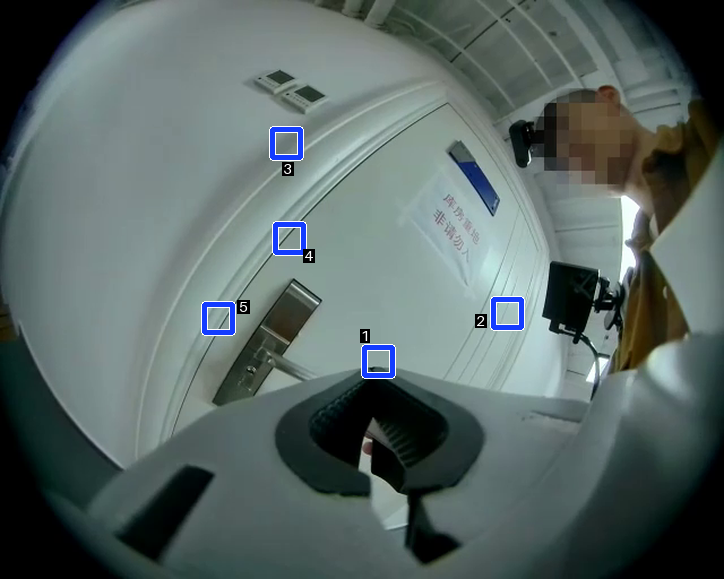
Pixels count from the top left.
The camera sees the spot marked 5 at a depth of 262 mm.
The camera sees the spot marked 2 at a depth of 595 mm.
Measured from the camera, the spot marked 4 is 304 mm away.
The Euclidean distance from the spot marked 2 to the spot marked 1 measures 613 mm.
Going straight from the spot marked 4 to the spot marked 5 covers 204 mm.
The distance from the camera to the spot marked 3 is 266 mm.
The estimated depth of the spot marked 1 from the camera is 389 mm.
